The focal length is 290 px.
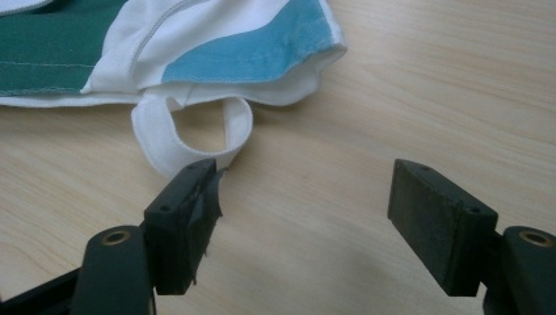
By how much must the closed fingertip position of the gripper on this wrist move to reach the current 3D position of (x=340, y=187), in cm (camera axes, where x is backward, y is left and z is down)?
(-3.7, -2.4, 0.9)

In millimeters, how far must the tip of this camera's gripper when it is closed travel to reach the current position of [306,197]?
39

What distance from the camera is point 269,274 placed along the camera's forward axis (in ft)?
0.43

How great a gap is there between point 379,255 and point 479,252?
0.07 metres

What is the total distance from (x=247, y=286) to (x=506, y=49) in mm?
220

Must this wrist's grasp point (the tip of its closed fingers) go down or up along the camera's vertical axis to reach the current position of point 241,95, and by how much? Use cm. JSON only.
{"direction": "up", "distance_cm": 4.5}

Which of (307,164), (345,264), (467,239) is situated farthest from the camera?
(307,164)

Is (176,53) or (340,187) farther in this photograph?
(176,53)

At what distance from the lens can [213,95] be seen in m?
0.18

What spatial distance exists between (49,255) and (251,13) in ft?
0.65

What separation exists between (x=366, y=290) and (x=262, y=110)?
115 mm

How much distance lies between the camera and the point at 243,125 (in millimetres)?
172

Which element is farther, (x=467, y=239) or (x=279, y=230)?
(x=279, y=230)

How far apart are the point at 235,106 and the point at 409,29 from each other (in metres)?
0.14

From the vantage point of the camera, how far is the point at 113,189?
6.50 inches

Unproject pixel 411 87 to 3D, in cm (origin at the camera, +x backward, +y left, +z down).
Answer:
(-17.8, -8.4, -4.4)

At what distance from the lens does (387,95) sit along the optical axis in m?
0.18

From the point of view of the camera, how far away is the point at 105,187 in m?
0.17

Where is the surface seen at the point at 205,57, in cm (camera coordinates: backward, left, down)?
(-19.3, 4.9, -6.8)

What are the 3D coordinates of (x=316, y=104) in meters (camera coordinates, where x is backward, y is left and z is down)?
(-0.177, -0.024, -0.033)

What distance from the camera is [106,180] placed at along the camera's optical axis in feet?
0.55

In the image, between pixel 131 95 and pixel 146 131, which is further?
pixel 131 95

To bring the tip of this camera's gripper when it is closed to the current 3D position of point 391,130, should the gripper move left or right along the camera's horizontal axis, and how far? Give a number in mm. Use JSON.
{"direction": "right", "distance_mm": 57}

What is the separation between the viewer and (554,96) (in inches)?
6.62

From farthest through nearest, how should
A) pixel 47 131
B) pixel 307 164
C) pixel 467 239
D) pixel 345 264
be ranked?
pixel 47 131 → pixel 307 164 → pixel 345 264 → pixel 467 239

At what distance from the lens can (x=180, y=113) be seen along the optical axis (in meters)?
0.19

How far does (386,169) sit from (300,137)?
0.05m
